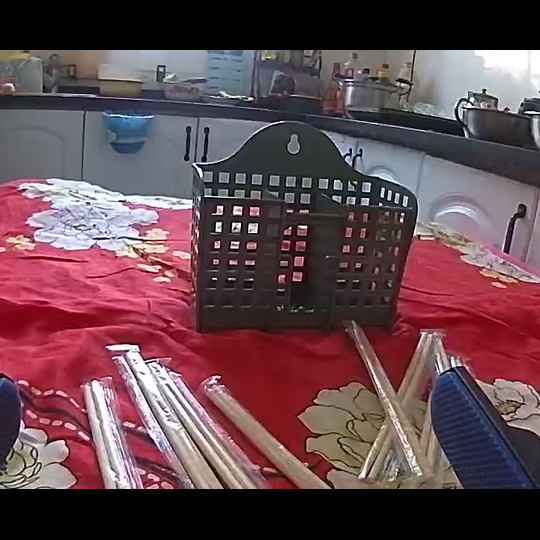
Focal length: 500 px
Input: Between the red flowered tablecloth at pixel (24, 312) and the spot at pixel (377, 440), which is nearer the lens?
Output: The spot at pixel (377, 440).
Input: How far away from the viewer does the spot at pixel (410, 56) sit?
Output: 210.8 cm.
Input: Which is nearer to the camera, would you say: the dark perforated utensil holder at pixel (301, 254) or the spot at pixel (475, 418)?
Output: The spot at pixel (475, 418).
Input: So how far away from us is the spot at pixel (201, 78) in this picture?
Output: 197.2 cm.
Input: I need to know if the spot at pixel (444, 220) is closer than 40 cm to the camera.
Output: No.
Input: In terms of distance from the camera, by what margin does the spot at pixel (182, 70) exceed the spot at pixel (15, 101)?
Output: 60.5 cm.
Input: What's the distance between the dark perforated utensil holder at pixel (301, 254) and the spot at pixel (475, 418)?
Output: 29.8 cm.
